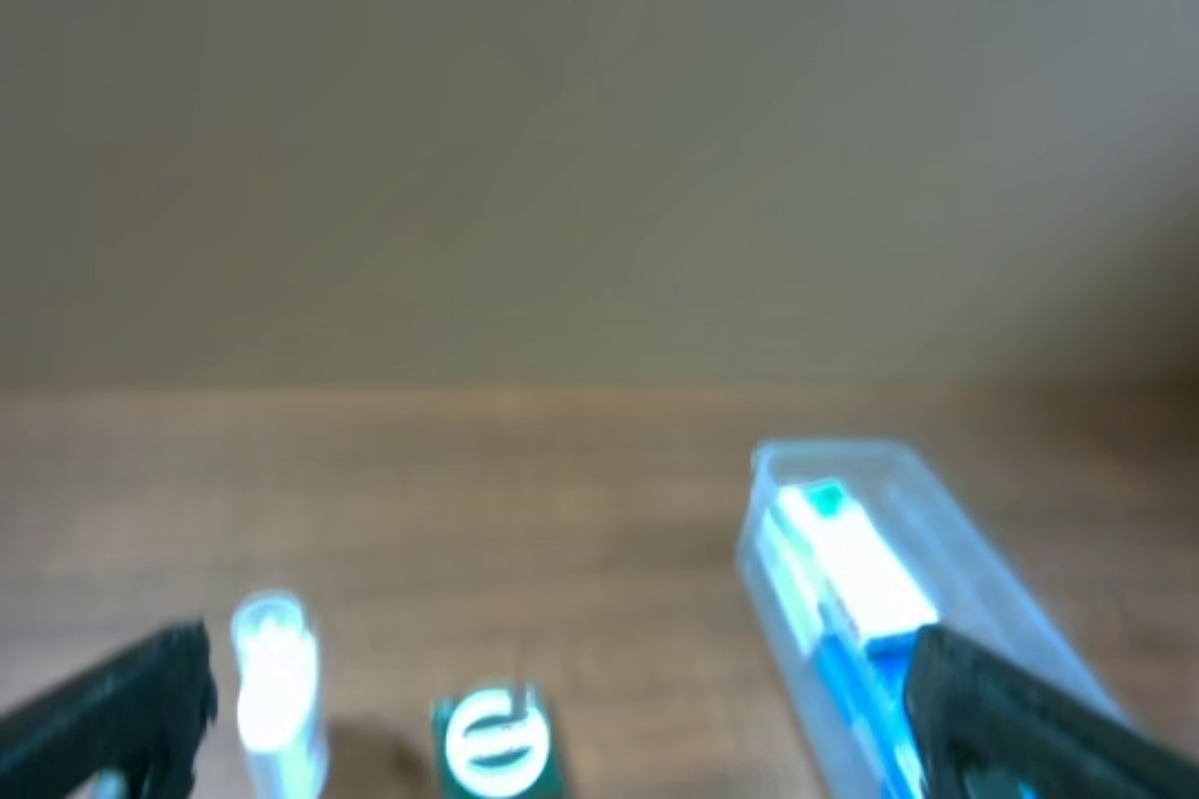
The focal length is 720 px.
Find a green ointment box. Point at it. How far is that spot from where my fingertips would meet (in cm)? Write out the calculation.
Where the fingertips would meet: at (557, 656), depth: about 9.5 cm
Green ointment box: at (496, 733), depth: about 39.0 cm
Forward = object depth - fingertip depth = 39.0 - 9.5 = 29.5 cm
Right of the fingertips: about -3.6 cm
Down from the fingertips: about 14.7 cm
Distance = sqrt(forward^2 + right^2 + down^2) = sqrt(29.5^2 + (-3.6)^2 + 14.7^2) = 33.2 cm
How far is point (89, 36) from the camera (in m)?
0.41
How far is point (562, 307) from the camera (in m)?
0.59
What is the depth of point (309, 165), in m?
0.48
